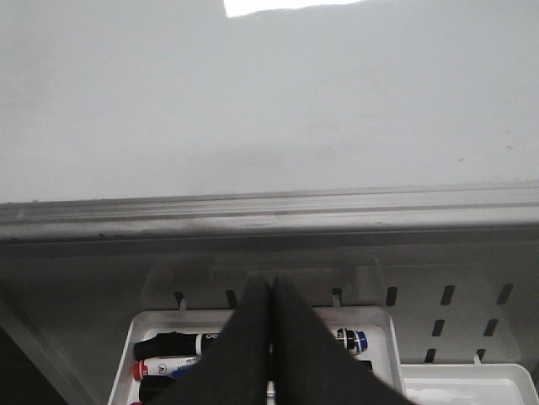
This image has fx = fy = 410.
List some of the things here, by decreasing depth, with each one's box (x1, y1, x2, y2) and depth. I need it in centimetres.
- white plastic tray: [402, 364, 539, 405]; 34.6 cm
- white plastic tray: [108, 306, 404, 405]; 31.0 cm

